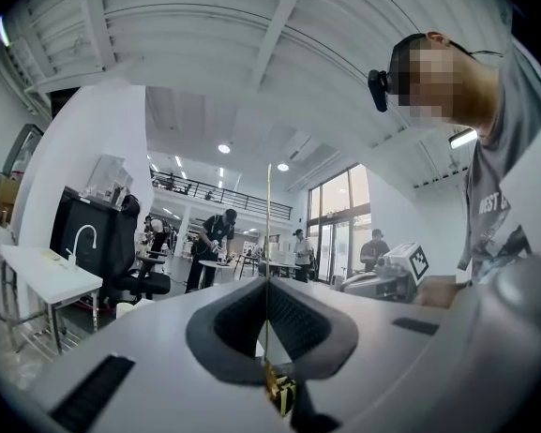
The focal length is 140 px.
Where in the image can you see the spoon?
(268, 246)

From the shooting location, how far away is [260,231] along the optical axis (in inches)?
279.20

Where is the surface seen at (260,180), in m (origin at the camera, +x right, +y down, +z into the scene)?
(-0.545, -1.927, 7.361)

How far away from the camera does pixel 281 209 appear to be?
7.432 m

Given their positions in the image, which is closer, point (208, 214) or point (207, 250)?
point (207, 250)

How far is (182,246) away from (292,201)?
5.832 metres

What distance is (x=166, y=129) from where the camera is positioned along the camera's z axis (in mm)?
5146

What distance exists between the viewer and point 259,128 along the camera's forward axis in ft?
16.644

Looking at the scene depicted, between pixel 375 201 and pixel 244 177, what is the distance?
6052 mm

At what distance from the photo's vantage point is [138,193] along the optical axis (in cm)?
270.8

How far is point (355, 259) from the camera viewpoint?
405.0 cm

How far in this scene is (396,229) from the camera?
2.794 meters

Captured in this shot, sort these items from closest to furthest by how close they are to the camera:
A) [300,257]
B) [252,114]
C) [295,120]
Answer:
[295,120] → [300,257] → [252,114]

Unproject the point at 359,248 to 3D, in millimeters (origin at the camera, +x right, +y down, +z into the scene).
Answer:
(2810, 1036, 4035)

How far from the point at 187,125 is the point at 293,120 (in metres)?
6.225

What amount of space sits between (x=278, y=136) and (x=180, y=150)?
16.302ft

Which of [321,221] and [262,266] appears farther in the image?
[321,221]

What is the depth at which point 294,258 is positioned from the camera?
2.909 metres
